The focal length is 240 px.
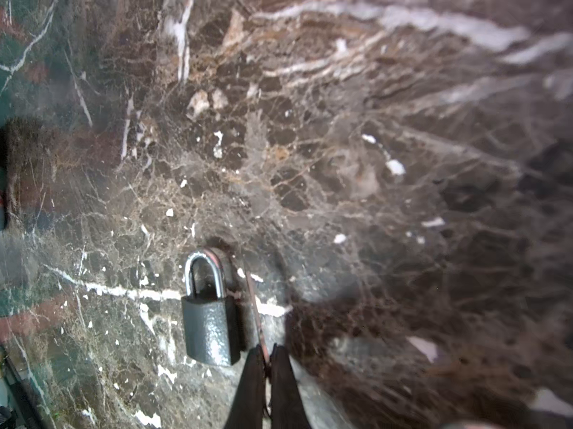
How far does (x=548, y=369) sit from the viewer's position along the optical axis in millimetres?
67

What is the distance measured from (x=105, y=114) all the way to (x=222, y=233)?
14.1 cm

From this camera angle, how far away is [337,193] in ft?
0.301

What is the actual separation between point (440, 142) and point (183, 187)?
11.7 centimetres

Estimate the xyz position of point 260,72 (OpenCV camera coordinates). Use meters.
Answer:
(-0.012, -0.058, 0.106)

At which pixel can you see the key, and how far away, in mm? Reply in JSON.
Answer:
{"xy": [255, 315], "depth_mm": 109}

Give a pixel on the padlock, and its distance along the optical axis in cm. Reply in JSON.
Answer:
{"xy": [210, 326], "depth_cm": 10.7}

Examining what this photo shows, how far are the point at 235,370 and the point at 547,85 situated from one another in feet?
0.473

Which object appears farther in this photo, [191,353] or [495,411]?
[191,353]

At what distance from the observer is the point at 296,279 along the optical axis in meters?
0.100

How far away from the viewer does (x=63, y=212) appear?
8.37 inches

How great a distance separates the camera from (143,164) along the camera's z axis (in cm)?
14.9

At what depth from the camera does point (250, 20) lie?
10.9cm

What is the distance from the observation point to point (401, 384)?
0.083 metres

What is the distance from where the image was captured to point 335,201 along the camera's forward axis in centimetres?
9.2

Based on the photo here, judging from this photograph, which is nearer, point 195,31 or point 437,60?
point 437,60

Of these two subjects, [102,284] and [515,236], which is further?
[102,284]

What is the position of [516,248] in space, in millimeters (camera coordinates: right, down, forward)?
(61, 9, 70)

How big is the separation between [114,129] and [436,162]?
19.5 cm
